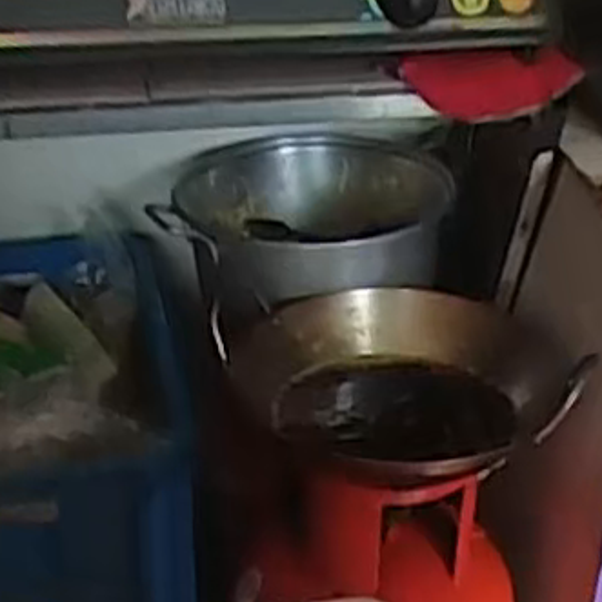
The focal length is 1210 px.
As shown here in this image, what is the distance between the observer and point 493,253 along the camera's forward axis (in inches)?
52.13

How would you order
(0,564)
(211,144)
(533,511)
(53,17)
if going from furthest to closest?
(211,144) > (533,511) > (0,564) > (53,17)

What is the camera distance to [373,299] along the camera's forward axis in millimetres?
1282

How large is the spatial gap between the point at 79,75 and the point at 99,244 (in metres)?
0.371

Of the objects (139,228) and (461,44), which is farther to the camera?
(139,228)

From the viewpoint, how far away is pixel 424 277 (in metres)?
1.309

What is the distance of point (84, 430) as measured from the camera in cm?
106.2

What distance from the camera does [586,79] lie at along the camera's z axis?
118.7 cm

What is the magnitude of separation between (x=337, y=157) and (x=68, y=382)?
43.3 cm

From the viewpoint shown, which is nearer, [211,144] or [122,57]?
[122,57]

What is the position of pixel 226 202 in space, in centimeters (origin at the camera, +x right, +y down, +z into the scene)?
(-9.3, -12.2, 153.6)

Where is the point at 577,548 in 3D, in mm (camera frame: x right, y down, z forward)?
(303, 270, 1302)

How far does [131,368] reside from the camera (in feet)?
4.449

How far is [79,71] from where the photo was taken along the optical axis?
3.493 feet

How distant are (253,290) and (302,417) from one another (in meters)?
0.192

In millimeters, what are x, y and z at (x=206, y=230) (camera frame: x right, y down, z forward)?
(-99, -73, 1278)

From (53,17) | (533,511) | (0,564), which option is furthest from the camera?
(533,511)

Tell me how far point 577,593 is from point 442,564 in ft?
0.583

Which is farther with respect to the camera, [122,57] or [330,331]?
[330,331]

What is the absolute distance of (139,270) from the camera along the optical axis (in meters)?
1.423

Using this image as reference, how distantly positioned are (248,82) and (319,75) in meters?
0.065

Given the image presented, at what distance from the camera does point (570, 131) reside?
1176mm

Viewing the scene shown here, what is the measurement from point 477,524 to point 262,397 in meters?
0.280
